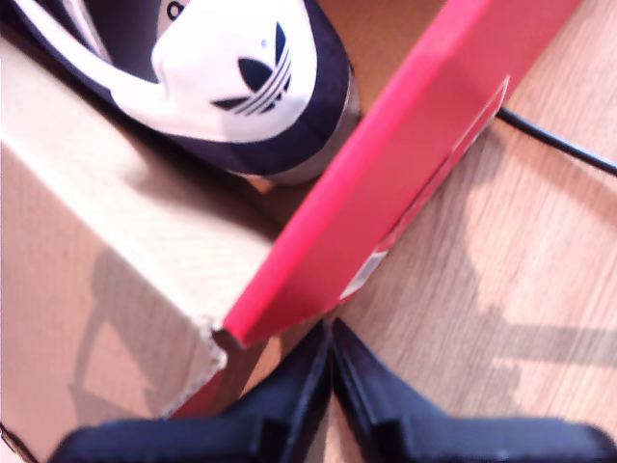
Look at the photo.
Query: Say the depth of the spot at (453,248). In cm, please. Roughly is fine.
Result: 18 cm.
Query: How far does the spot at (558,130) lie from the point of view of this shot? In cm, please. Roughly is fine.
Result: 17 cm.
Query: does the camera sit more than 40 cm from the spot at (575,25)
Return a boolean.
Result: False
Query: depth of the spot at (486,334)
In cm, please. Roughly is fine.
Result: 18 cm.
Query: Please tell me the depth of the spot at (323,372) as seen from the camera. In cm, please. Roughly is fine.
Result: 11 cm.
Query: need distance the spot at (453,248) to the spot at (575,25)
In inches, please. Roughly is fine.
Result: 4 in.
